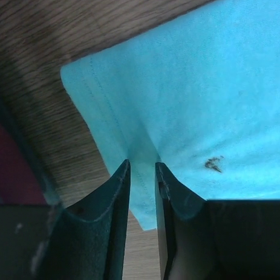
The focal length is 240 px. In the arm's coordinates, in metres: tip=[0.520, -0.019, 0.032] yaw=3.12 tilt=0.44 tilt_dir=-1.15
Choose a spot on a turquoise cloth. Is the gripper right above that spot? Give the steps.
Turquoise cloth: pixel (245, 80)
Spot straight below the gripper: (146, 157)
Gap right in the image: about 0.053 m
Gap up in the image: about 0.054 m
Image right, in the arm's axes = (cos(yaw), sin(yaw)) = (cos(3.12), sin(3.12)) = (-1.000, 0.022)
Image up, in the arm's axes = (-sin(yaw), cos(yaw)) = (-0.022, -1.000)
Move = gap right * image right + gap up * image up = 0.053 * (-1.000, 0.022) + 0.054 * (-0.022, -1.000) = (-0.054, -0.053) m
New position = tip + move = (0.520, -0.019) + (-0.054, -0.053) = (0.466, -0.072) m
Length of the move = sqrt((-0.054)^2 + (-0.053)^2) = 0.076 m
Lined up (within 0.02 m)? 0.076 >= 0.02, so no
